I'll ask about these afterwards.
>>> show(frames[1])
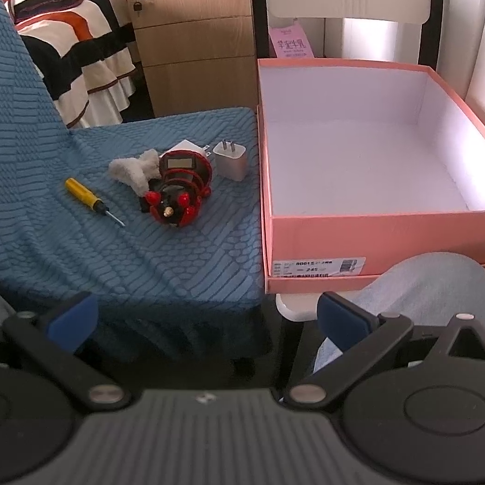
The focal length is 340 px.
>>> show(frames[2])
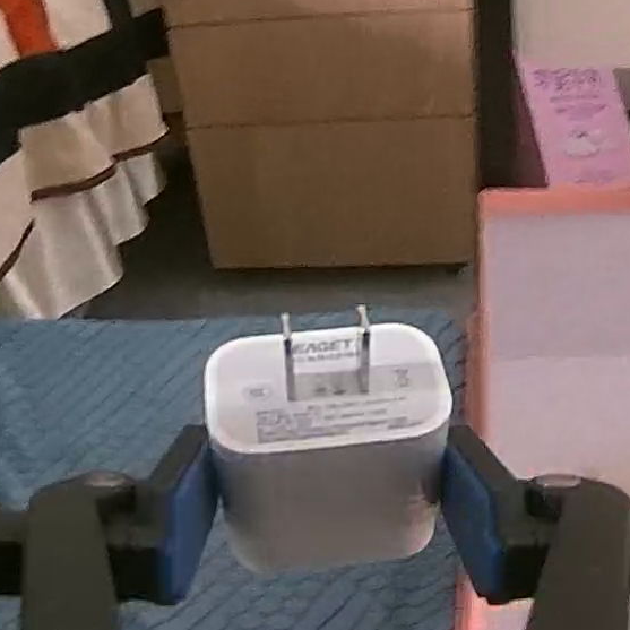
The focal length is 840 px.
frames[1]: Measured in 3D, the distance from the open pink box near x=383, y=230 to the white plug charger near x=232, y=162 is 9.2 inches.
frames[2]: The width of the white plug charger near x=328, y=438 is 1.3 inches.
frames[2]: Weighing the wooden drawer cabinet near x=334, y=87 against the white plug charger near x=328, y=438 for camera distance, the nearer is the white plug charger.
